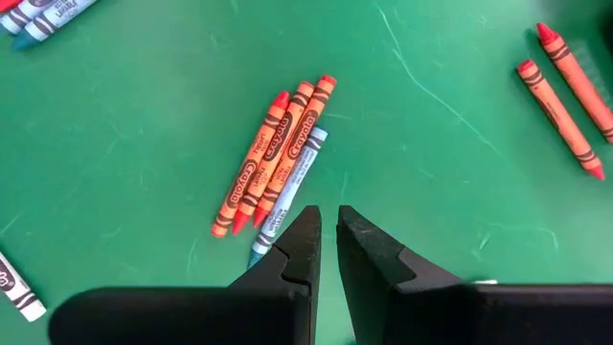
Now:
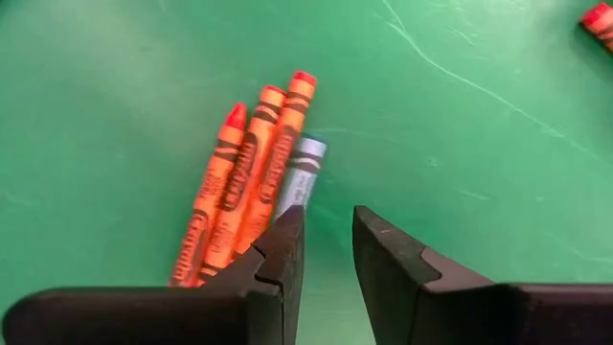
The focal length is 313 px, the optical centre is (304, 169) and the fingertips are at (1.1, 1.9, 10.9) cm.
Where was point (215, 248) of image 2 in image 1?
[256, 184]
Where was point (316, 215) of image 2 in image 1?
[322, 170]
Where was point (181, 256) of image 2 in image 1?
[237, 188]
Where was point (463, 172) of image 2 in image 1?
[420, 157]
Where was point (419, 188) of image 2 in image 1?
[389, 163]
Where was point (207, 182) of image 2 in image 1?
[260, 142]
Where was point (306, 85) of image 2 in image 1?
[328, 85]
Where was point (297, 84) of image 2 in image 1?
[323, 84]
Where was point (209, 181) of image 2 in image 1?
[261, 142]
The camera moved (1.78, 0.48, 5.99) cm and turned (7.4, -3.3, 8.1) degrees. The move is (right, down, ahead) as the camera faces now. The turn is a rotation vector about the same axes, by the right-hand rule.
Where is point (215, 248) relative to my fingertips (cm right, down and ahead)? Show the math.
Same point in image 1: (256, 184)
Lens distortion: small
With the camera's turn undone = (256, 184) rotated by (-7.4, 3.3, -8.1) degrees = (279, 230)
Disparity in x = 279 − 215 = 64 px
Pixels from centre = 279 − 304 = -25 px
Depth = (focal length × move right − pixels from centre × move ahead) / disparity = (313 × 1.78 − (-25) × 5.99) / 64 = (557.14 − (-149.75)) / 64 = 706.89 / 64 = 11.0 cm
Right of the camera = (x − centre x) × depth / focal length = (215 − 304) × 11.0 / 313 = -3.1 cm
Down from the camera = (y − centre y) × depth / focal length = (248 − 169) × 11.0 / 313 = 2.8 cm
Offset = (right, down, depth) − fingertips = (-3.1, 2.8, 11.0) − (1.1, 1.9, 10.9) = (-4.2, 0.9, 0.1) cm
Between the fingers? maybe
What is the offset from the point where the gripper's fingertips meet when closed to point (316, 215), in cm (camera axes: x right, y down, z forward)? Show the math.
Same point in image 1: (322, 170)
Lens distortion: small
With the camera's turn undone = (322, 170) rotated by (-7.4, 3.3, -8.1) degrees = (343, 207)
Disparity in x = 343 − 316 = 27 px
Pixels from centre = 343 − 304 = 39 px
Depth = (focal length × move right − pixels from centre × move ahead) / disparity = (313 × 1.78 − 39 × 5.99) / 27 = (557.14 − 233.61) / 27 = 323.53 / 27 = 12.0 cm
Right of the camera = (x − centre x) × depth / focal length = (316 − 304) × 12.0 / 313 = 0.5 cm
Down from the camera = (y − centre y) × depth / focal length = (215 − 169) × 12.0 / 313 = 1.8 cm
Offset = (right, down, depth) − fingertips = (0.5, 1.8, 12.0) − (1.1, 1.9, 10.9) = (-0.6, -0.1, 1.1) cm
Between the fingers? maybe
